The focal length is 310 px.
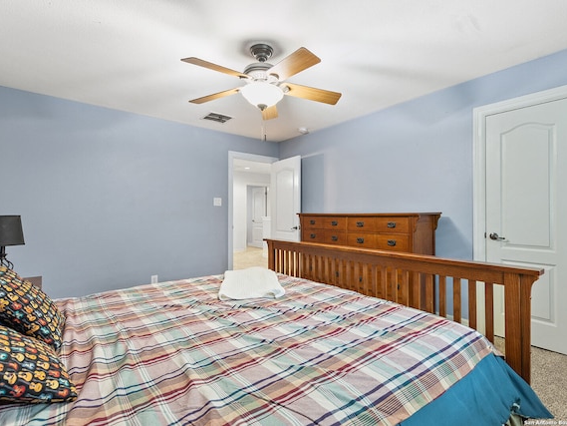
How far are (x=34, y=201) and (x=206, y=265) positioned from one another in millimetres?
1990

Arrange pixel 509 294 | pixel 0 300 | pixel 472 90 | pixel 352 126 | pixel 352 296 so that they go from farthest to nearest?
pixel 352 126, pixel 472 90, pixel 352 296, pixel 509 294, pixel 0 300

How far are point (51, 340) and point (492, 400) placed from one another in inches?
68.7

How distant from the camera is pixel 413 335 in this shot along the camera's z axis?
1.30m

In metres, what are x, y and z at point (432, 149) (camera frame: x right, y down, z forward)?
(1.51, -0.64, 3.09)

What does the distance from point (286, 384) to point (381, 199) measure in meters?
2.94

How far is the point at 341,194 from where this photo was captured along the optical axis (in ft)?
13.2

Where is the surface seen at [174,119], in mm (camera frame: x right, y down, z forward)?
(-1348, -1165, 3912)

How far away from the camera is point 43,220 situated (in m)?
3.19

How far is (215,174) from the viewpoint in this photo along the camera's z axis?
14.3ft

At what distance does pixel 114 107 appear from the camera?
351cm

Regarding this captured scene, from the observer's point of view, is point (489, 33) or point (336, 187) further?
point (336, 187)

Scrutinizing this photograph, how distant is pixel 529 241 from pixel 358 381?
2331mm

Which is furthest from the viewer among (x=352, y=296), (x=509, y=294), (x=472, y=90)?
(x=472, y=90)

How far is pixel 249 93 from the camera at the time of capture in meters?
2.06

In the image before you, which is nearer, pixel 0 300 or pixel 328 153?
pixel 0 300

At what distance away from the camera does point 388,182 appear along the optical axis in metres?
3.50

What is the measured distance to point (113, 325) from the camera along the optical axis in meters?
1.48

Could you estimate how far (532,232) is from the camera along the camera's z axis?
245cm

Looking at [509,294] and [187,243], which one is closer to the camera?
[509,294]

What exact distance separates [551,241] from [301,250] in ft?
6.45

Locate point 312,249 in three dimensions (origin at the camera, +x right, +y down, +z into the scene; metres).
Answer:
(0.25, 0.32, 2.68)

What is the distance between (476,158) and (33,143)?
13.8ft
